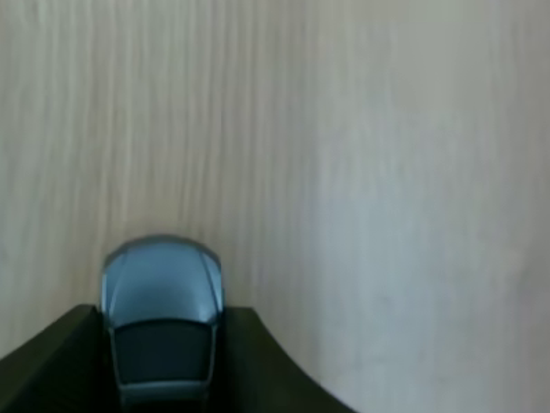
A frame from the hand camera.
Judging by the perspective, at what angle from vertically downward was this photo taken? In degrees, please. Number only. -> 12
